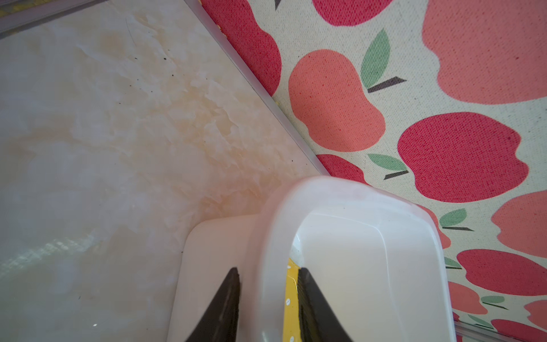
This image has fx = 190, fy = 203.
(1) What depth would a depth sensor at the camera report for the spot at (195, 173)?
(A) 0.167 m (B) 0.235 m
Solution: B
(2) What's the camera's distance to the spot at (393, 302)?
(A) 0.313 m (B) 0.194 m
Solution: B
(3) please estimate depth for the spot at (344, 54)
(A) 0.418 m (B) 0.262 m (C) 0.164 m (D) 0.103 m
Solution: B
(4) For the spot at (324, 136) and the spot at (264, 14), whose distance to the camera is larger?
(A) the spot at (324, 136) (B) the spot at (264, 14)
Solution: A
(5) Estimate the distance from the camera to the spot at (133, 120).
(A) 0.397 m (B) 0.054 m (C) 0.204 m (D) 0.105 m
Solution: C
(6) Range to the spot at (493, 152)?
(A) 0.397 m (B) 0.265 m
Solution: B
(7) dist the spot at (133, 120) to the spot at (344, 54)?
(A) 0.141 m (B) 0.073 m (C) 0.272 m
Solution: C
